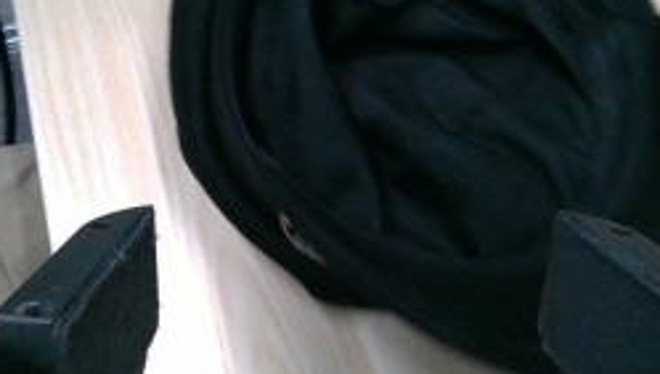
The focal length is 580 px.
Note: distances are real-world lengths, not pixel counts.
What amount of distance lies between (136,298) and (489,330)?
14.4 centimetres

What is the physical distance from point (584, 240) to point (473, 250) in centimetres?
13.4

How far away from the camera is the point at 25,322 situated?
63 millimetres

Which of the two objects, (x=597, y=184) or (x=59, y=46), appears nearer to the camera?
(x=597, y=184)

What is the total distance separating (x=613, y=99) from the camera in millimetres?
235

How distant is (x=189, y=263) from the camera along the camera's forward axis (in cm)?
23.1

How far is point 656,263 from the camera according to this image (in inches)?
3.20

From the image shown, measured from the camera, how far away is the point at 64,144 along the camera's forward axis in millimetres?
259

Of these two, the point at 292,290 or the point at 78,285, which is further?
the point at 292,290

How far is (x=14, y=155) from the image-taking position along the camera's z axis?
371 millimetres

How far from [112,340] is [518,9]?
234mm

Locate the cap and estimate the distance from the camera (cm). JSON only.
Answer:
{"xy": [422, 80], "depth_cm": 25.9}

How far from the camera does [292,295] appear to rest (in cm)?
22.6

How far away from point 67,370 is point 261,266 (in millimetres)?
168

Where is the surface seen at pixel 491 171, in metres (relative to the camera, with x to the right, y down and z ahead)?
(0.064, -0.006, 0.234)

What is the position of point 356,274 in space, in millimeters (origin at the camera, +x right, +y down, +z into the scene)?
(9, 30, 195)

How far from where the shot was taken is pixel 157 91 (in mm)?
277

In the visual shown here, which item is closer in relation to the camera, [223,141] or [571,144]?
[223,141]
